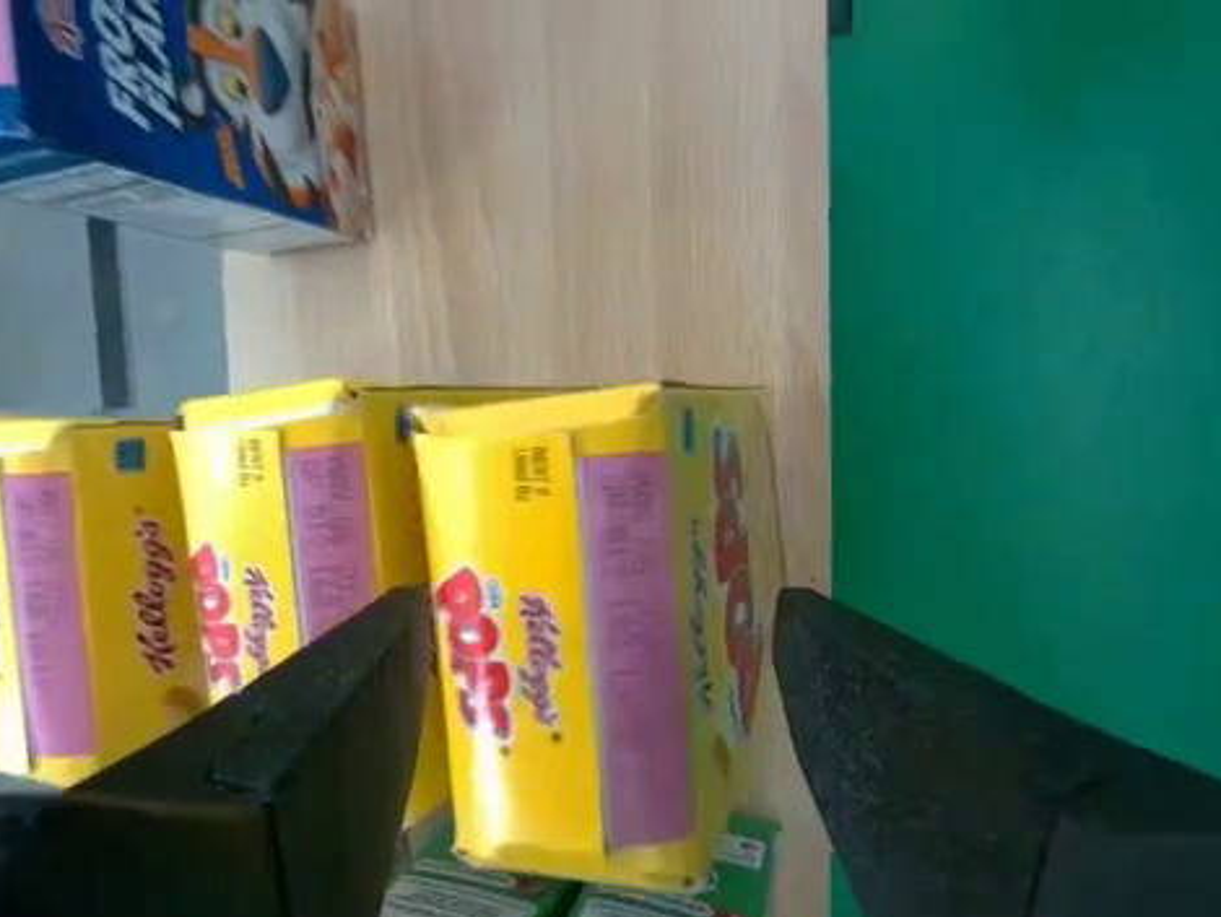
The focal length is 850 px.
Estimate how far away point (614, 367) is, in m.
0.24
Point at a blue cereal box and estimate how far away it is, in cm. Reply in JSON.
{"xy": [159, 115], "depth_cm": 18.5}
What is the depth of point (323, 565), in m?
0.13
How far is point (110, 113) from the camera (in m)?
0.17
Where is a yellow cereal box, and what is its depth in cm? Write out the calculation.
Location: (598, 492)
Opposite edges: (586, 393), (638, 884)
Size in pixels = √((638 - 586)² + (884 - 393)²) = 494 px
Actual size ≈ 6.9 cm
Depth = focal length · actual size / size in pixels = 850 · 6.9 / 494 = 11.9 cm
